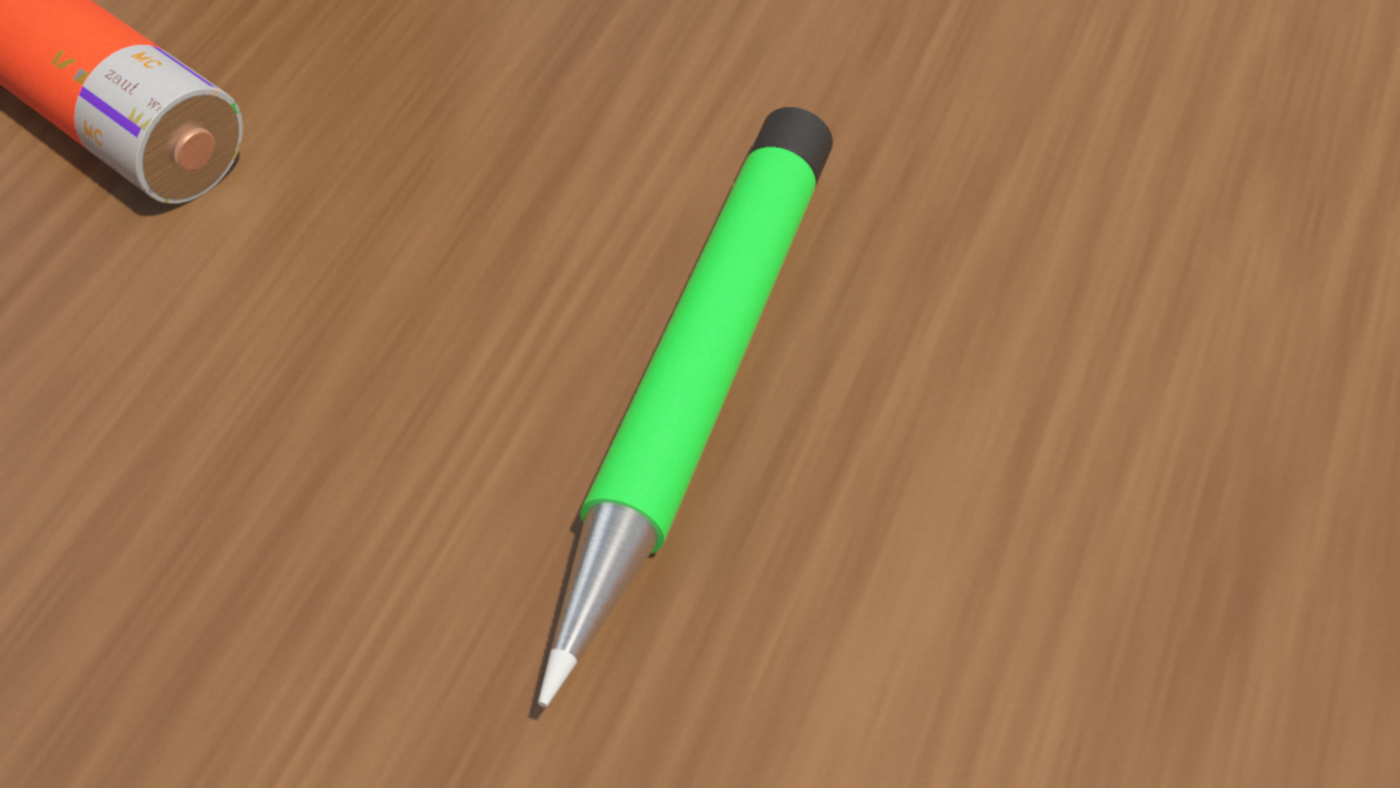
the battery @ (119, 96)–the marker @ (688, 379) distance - 105 millimeters
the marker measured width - 12 millimeters
